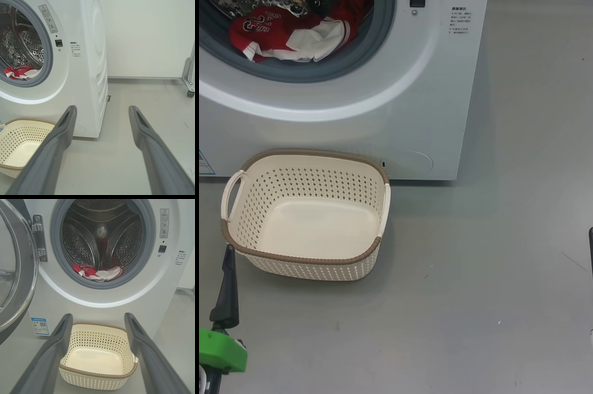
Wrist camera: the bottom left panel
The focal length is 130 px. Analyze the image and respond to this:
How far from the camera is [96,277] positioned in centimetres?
49.1

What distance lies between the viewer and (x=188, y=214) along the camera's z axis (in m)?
0.34

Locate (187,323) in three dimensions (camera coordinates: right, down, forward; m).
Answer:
(0.663, 0.199, 0.963)

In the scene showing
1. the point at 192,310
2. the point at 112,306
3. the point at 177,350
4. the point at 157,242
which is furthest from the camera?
the point at 192,310

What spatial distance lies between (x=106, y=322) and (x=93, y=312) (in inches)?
3.02

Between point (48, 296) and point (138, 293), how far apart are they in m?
0.32

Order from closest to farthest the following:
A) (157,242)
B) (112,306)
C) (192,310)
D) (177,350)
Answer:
(157,242) < (112,306) < (177,350) < (192,310)

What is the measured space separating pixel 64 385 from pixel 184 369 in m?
0.56

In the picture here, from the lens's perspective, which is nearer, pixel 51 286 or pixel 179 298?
pixel 51 286

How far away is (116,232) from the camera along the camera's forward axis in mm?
680

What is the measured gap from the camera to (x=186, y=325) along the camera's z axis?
36.84 inches

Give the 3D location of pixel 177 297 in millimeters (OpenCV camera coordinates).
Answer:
(746, 14, 1227)

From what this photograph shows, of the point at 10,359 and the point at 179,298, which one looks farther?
the point at 179,298

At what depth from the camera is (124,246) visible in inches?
27.77

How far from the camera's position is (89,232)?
0.67 metres

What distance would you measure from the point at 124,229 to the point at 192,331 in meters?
0.81

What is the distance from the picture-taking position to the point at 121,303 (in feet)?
1.63

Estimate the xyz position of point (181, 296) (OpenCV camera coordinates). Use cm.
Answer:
(78.7, 0.1, 123.9)

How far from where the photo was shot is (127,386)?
48.8 centimetres

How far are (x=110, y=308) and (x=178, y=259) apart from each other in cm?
27.4

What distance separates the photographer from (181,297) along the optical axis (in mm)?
1237

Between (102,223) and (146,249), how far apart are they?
0.35m

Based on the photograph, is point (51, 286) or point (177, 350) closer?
point (51, 286)
